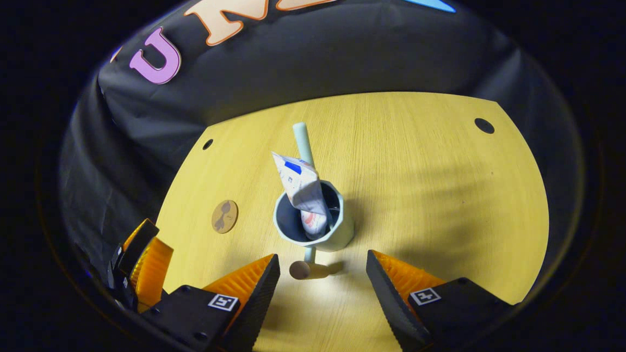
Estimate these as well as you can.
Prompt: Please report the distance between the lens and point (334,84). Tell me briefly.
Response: Close to 41.5 cm.

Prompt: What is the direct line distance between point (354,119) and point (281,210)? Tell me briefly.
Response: Just about 29.7 cm.

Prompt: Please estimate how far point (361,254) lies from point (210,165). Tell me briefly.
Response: ~50.5 cm

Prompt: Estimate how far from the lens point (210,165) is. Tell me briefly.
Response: Looks like 48.6 cm.

